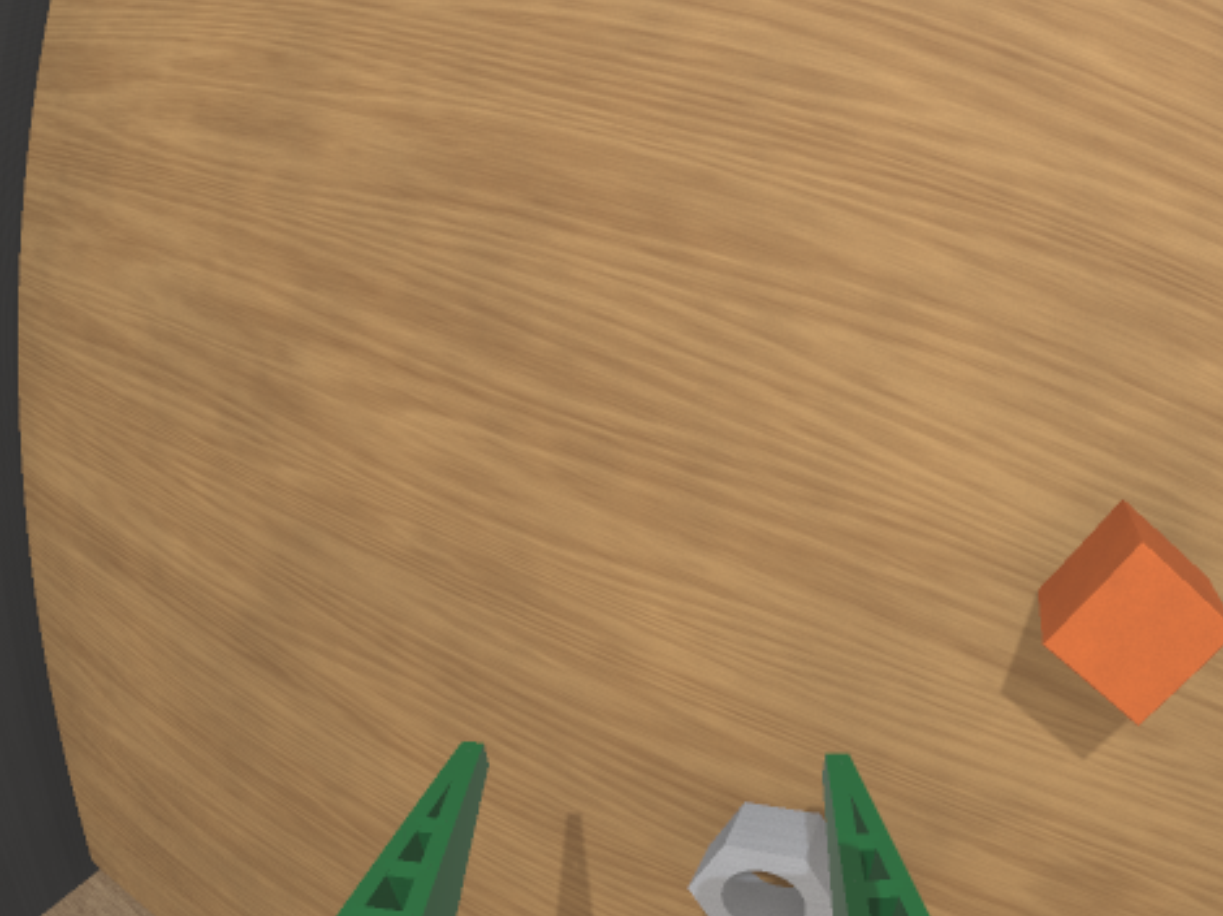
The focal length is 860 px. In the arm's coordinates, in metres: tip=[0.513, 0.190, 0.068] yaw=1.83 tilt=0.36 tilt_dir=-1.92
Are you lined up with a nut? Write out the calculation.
Nut: pixel (758, 899)
Spot straight below the gripper: (750, 613)
Offset right in the picture ≈ 0.008 m
Offset up in the picture ≈ -0.091 m
Picture right, in the arm's axes = (cos(yaw), sin(yaw)) = (cos(1.83), sin(1.83)) = (-0.256, 0.967)
Picture up, in the arm's axes = (-sin(yaw), cos(yaw)) = (-0.967, -0.256)
Move = offset right × picture right + offset up × picture up = 0.008 × (-0.256, 0.967) + (-0.091) × (-0.967, -0.256) = (0.086, 0.031) m
New position = tip + move = (0.513, 0.190) + (0.086, 0.031) = (0.599, 0.221) m
Distance to move = √(0.086² + 0.031²) = 0.091 m
Lined up (within 0.02 m)? 0.091 ≥ 0.02, so no
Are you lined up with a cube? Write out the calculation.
Cube: pixel (1133, 615)
Spot straight below the gripper: (750, 613)
Offset right in the picture ≈ 0.087 m
Offset up in the picture ≈ 0.025 m
Picture right, in the arm's axes = (cos(yaw), sin(yaw)) = (cos(1.83), sin(1.83)) = (-0.256, 0.967)
Picture up, in the arm's axes = (-sin(yaw), cos(yaw)) = (-0.967, -0.256)
Move = offset right × picture right + offset up × picture up = 0.087 × (-0.256, 0.967) + 0.025 × (-0.967, -0.256) = (-0.046, 0.078) m
New position = tip + move = (0.513, 0.190) + (-0.046, 0.078) = (0.467, 0.268) m
Distance to move = √((-0.046)² + 0.078²) = 0.091 m
Lined up (within 0.02 m)? 0.091 ≥ 0.02, so no
